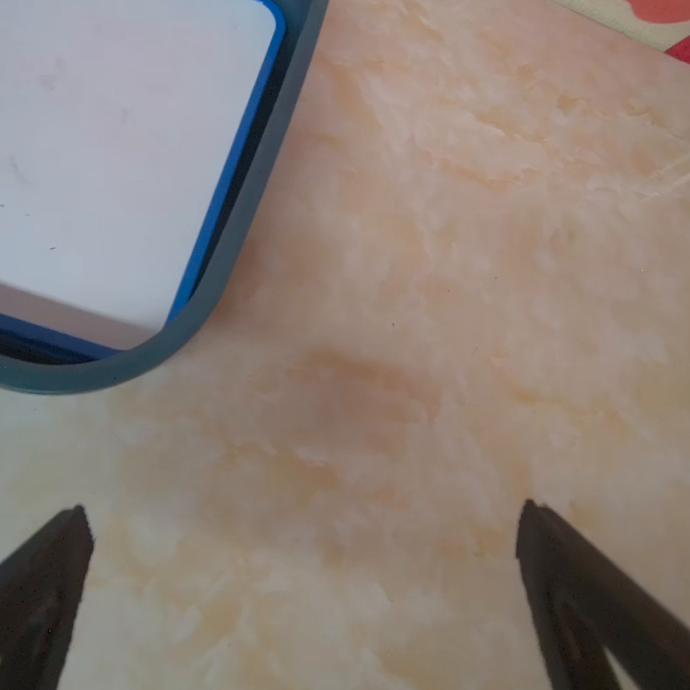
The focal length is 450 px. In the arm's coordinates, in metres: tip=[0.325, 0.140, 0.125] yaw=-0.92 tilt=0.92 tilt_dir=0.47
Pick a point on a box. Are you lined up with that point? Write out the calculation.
Box: at (280, 121)
Spot straight below the gripper: (238, 527)
Gap right in the picture ≈ 0.001 m
Gap up in the picture ≈ 0.141 m
Picture right, in the arm's axes = (cos(yaw), sin(yaw)) = (cos(-0.92), sin(-0.92)) = (0.606, -0.796)
Picture up, in the arm's axes = (-sin(yaw), cos(yaw)) = (0.796, 0.606)
Move = gap right × picture right + gap up × picture up = 0.001 × (0.606, -0.796) + 0.141 × (0.796, 0.606) = (0.113, 0.085) m
Target = tip + move = (0.325, 0.140) + (0.113, 0.085) = (0.438, 0.225) m
Distance to move = √(0.113² + 0.085²) = 0.141 m
Lined up (within 0.02 m)? 0.141 ≥ 0.02, so no
